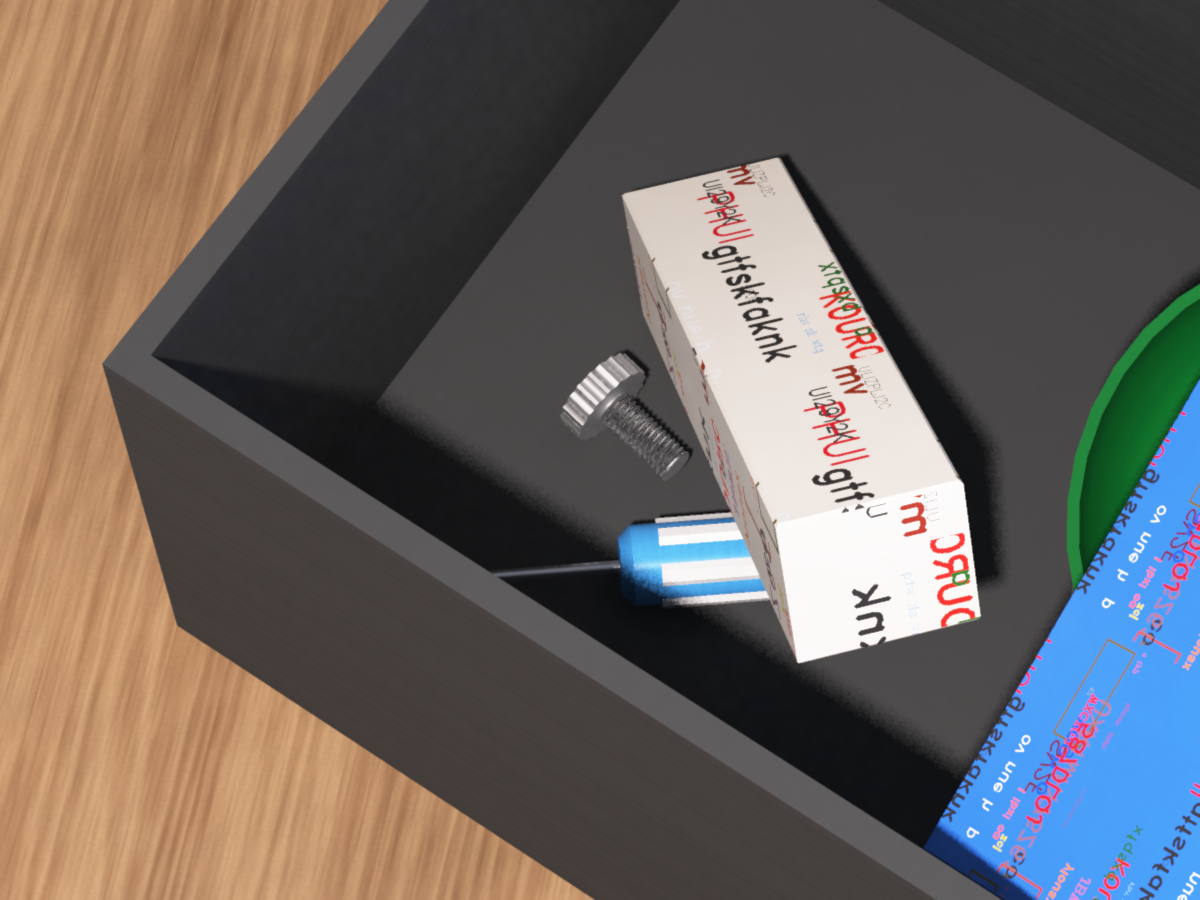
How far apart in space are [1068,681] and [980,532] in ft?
0.534

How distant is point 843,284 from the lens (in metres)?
0.895

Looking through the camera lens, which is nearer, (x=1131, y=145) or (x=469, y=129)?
(x=469, y=129)

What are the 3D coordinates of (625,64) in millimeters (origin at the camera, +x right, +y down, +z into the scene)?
(7, -104, 997)

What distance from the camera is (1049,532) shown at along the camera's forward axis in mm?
953

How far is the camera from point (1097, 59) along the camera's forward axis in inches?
38.03

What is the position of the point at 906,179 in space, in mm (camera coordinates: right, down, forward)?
(82, -73, 991)

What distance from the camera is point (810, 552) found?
0.812 m

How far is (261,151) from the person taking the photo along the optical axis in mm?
995

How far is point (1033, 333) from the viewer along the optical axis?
0.974 metres

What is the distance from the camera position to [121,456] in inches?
37.85

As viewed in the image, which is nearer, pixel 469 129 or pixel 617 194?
pixel 469 129

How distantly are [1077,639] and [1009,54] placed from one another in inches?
9.65

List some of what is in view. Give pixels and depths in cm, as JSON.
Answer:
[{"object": "box", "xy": [801, 413], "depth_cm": 84.6}]

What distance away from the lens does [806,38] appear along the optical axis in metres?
1.006

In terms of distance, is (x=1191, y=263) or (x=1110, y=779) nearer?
(x=1110, y=779)

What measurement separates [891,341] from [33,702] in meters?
0.242

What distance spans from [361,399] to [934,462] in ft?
0.622
